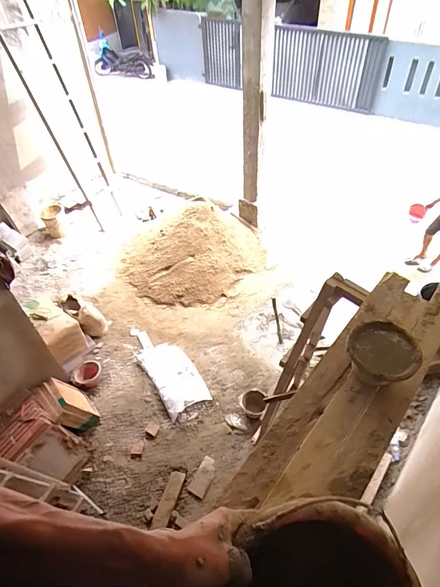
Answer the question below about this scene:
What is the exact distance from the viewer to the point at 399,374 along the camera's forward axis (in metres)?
1.30

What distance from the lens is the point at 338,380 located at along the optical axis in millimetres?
1448

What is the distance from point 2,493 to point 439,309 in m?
1.78

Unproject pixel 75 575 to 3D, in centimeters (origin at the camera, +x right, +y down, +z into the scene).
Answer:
(-13.1, 25.5, 33.9)

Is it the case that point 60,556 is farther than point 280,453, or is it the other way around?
point 280,453

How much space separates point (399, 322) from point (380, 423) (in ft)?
1.62

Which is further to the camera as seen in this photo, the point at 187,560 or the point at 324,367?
the point at 324,367

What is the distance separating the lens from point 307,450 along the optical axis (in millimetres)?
1297

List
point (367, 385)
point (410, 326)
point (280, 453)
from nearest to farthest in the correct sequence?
point (280, 453) → point (367, 385) → point (410, 326)

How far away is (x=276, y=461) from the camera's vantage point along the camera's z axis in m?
1.28

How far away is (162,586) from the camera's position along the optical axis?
0.34m

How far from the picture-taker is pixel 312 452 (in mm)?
1294

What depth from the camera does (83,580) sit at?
341mm

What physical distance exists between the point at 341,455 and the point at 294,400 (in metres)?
0.24

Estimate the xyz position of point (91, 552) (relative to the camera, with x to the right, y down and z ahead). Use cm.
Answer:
(-11.6, 23.3, 33.7)

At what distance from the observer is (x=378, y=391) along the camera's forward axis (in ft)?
4.59

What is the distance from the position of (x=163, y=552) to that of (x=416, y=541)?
5.854 ft

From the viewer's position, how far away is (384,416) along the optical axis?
1.33 meters

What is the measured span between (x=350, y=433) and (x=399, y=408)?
0.641 feet

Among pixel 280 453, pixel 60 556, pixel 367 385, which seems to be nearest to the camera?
pixel 60 556

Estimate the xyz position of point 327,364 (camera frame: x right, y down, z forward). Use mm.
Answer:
(428, 283, 1492)

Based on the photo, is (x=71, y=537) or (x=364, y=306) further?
(x=364, y=306)

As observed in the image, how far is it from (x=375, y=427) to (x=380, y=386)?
161 mm
